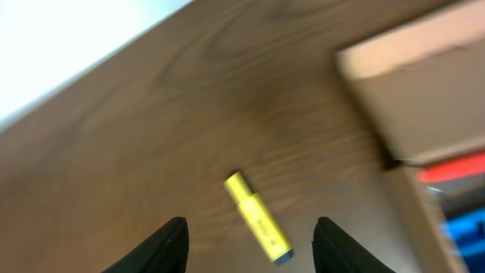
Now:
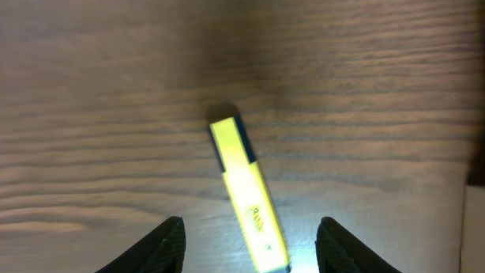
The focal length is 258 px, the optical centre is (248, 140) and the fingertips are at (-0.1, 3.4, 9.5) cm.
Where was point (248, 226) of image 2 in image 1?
[259, 233]
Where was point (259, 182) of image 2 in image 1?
[259, 204]
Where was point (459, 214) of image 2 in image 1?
[386, 192]
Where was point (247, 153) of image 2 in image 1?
[251, 190]
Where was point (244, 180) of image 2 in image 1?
[250, 205]
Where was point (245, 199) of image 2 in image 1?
[253, 216]
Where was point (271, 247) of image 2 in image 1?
[275, 242]
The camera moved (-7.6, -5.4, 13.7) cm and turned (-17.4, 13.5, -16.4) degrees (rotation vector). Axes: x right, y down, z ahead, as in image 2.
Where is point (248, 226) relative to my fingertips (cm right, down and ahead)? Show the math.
Match in image 1: (259, 233)
Lens distortion: small
With the camera's turn undone = (259, 233) rotated by (17.4, -13.5, 16.4) degrees = (184, 144)
Shift in y = 144 - 226 = -82 px
Pixels from centre = 144 - 140 = 4 px
Depth = (focal length * move down - pixels from centre * move ahead) / shift = (258 * (-5.4) - 4 * 13.7) / (-82) = (-1393.2 - 54.8) / (-82) = -1448 / (-82) = 17.7 cm
Right of the camera = (x - centre x) * depth / focal length = (248 - 248) * 17.7 / 258 = 0.0 cm
Down from the camera = (y - centre y) * depth / focal length = (226 - 140) * 17.7 / 258 = 5.9 cm
Offset = (right, down, depth) - fingertips = (0.0, 5.9, 17.7) - (-0.1, 3.4, 9.5) = (0.1, 2.5, 8.2) cm
Would the fingertips close on that exact spot? no
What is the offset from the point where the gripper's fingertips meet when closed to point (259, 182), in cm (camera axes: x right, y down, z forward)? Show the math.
Match in image 1: (259, 204)
Lens distortion: small
With the camera's turn undone = (259, 204) rotated by (17.4, -13.5, 16.4) degrees = (191, 117)
Shift in x = 191 - 259 = -68 px
Pixels from centre = 191 - 248 = -57 px
Depth = (focal length * move right - pixels from centre * move ahead) / shift = (258 * (-7.6) - (-57) * 13.7) / (-68) = (-1960.8 - (-780.9)) / (-68) = -1179.9 / (-68) = 17.4 cm
Right of the camera = (x - centre x) * depth / focal length = (259 - 248) * 17.4 / 258 = 0.7 cm
Down from the camera = (y - centre y) * depth / focal length = (182 - 140) * 17.4 / 258 = 2.8 cm
Offset = (right, down, depth) - fingertips = (0.7, 2.8, 17.4) - (-0.1, 3.4, 9.5) = (0.8, -0.6, 7.9) cm
Would the fingertips close on that exact spot? no
